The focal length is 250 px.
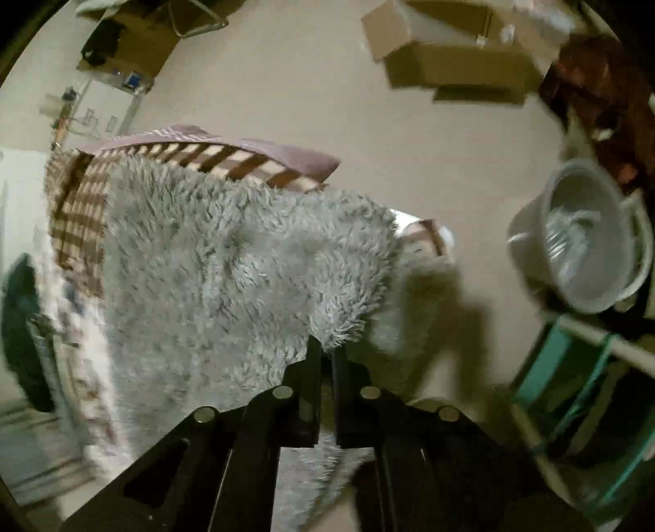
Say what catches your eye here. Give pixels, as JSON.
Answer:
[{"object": "green-framed rack", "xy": [572, 388]}, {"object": "white plastic basin", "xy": [590, 241]}]

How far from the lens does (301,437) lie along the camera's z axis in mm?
63
